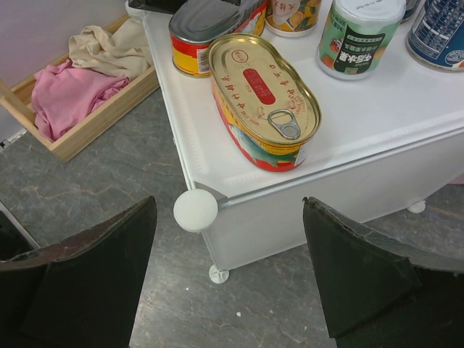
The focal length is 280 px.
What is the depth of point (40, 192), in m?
0.590
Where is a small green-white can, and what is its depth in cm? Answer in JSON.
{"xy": [359, 28], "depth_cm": 25.5}
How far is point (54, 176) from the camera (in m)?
0.608
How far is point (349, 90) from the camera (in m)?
0.297
